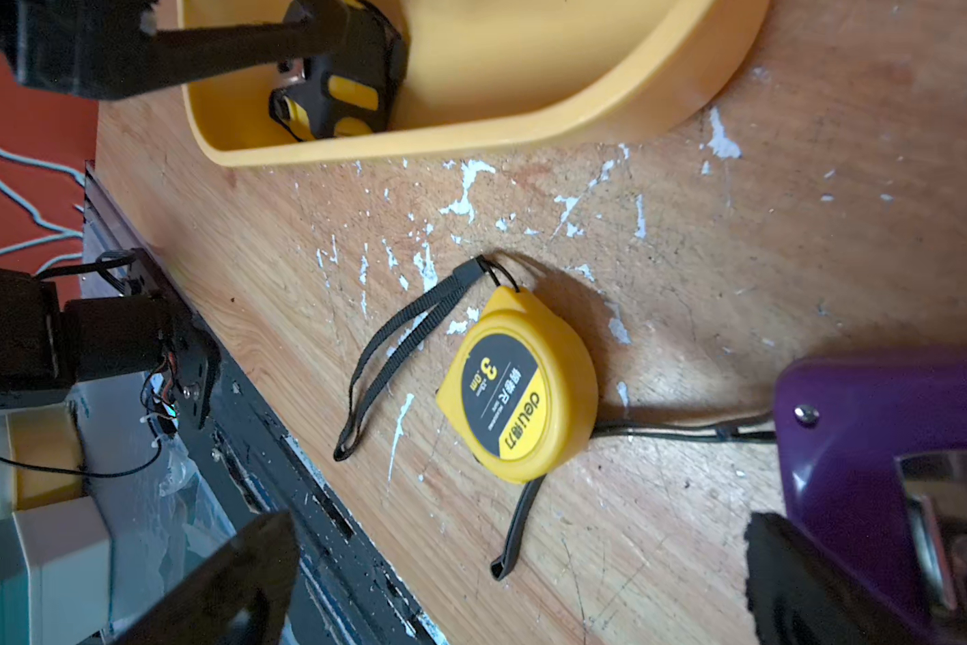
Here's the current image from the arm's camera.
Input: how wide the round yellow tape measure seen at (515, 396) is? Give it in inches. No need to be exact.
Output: 2 inches
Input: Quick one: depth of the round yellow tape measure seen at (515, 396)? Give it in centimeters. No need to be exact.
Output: 15 centimeters
